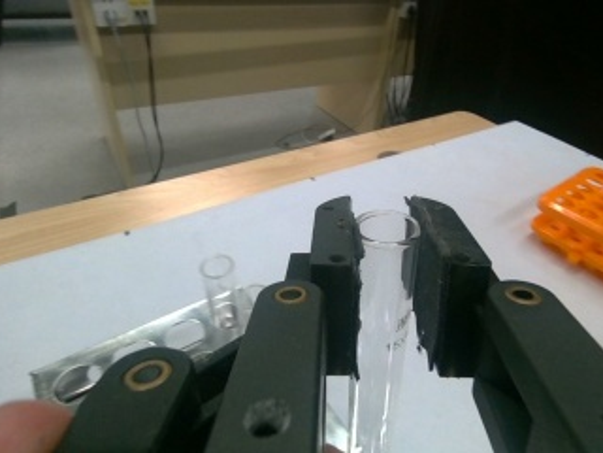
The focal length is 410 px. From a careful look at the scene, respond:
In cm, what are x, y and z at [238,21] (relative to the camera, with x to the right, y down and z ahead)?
(-21.8, -71.9, 145.8)

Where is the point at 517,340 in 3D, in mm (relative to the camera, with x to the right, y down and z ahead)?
(33, 17, 60)

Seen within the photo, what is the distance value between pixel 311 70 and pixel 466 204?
1414 mm

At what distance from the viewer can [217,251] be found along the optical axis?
366 millimetres

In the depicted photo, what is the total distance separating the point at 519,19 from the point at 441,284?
4.663 ft

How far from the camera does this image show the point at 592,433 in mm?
43

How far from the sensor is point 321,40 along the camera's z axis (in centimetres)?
163.8

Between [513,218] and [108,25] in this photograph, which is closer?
[513,218]

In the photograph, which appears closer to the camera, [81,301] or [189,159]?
[81,301]

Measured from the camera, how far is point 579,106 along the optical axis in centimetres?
107.3

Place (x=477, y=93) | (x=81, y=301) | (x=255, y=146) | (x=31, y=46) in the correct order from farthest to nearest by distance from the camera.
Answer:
(x=31, y=46)
(x=255, y=146)
(x=477, y=93)
(x=81, y=301)

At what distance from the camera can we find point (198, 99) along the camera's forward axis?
5.078 ft

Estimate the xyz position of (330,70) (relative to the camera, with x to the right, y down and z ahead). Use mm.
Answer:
(128, -664, 1739)

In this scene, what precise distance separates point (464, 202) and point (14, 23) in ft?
13.576

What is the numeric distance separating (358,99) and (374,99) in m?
0.123

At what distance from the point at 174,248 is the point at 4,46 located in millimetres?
3595

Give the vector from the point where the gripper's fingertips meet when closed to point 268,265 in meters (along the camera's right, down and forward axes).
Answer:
(-0.047, 0.031, 0.244)

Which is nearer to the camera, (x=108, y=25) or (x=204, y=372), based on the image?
(x=204, y=372)

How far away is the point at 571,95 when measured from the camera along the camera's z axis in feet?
3.559

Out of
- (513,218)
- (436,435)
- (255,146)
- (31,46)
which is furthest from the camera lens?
(31,46)

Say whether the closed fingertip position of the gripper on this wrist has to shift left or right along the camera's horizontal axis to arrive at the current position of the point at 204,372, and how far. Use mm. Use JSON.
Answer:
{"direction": "left", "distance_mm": 36}

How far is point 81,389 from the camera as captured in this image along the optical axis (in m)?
0.183

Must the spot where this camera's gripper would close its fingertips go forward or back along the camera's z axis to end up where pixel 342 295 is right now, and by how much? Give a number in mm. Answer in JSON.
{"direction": "back", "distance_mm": 30}

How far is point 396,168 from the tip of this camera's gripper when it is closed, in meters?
0.405

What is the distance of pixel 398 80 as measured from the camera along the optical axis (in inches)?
71.85

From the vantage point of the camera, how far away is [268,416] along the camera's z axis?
0.050 m

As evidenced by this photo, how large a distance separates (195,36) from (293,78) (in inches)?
16.44
